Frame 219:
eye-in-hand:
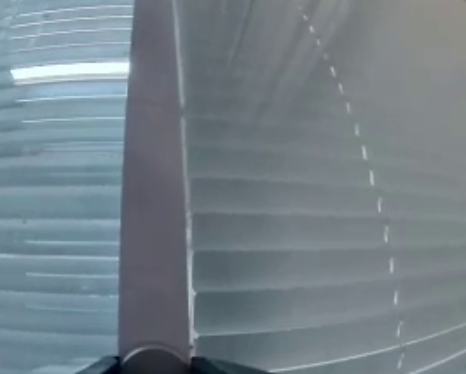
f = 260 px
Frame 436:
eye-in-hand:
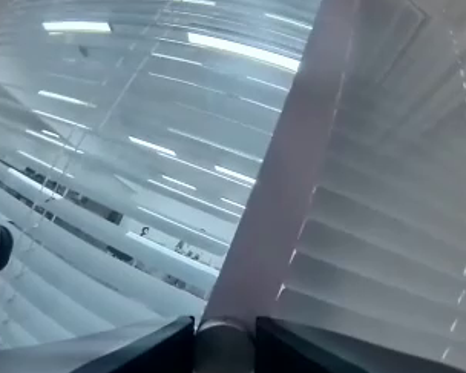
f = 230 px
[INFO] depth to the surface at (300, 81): 14.3 centimetres.
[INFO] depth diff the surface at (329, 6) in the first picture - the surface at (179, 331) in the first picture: 22.9 centimetres.
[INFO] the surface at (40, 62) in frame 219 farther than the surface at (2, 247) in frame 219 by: 6.4 centimetres.
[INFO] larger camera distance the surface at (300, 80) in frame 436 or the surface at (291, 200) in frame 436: The surface at (300, 80) in frame 436.
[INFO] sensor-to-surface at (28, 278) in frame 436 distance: 13.4 centimetres.
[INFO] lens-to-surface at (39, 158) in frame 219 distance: 14.0 centimetres.
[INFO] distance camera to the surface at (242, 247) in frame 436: 11.4 centimetres.
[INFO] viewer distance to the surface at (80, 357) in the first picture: 10.1 centimetres.
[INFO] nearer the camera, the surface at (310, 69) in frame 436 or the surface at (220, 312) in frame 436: The surface at (220, 312) in frame 436.
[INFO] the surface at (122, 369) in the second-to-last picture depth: 8.3 centimetres.
